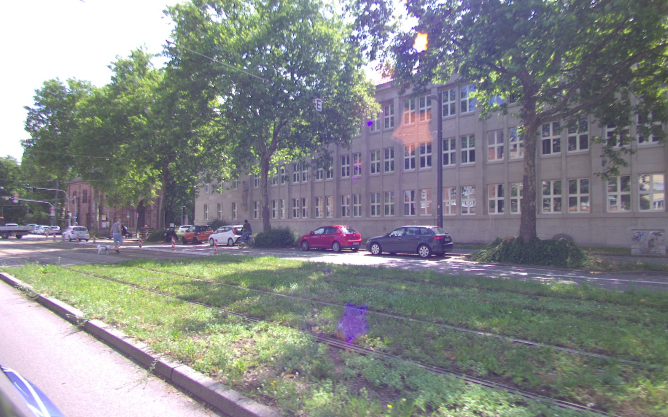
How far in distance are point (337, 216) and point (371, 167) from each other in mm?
5338

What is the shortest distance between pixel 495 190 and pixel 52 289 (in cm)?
2393

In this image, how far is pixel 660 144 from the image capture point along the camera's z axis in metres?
19.4

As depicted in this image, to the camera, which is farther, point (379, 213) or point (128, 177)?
point (128, 177)

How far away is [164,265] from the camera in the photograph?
13036 millimetres

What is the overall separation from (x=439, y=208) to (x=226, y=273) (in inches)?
588

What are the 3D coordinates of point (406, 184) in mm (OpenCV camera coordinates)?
(5711, -1851, 29530)

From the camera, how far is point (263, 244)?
80.7 feet

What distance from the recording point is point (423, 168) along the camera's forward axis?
1131 inches

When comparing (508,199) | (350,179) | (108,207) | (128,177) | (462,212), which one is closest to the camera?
(508,199)

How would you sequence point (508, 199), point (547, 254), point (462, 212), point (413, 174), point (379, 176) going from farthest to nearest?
point (379, 176), point (413, 174), point (462, 212), point (508, 199), point (547, 254)

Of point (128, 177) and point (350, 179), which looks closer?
point (350, 179)

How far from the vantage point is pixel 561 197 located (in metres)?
22.5

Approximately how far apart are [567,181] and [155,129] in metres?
25.8

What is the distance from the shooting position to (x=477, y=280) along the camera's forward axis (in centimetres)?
876

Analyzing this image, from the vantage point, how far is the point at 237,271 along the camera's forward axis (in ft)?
33.8

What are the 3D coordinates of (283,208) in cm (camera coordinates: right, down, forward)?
(-566, 3, 4274)

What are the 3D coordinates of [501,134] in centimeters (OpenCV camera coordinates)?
(1184, -508, 2656)

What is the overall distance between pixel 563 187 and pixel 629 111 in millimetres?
9532

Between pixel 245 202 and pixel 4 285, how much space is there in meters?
34.4

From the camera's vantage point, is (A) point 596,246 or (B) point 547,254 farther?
(A) point 596,246

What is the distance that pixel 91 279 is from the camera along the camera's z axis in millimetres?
9282

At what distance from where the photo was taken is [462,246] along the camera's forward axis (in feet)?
73.1
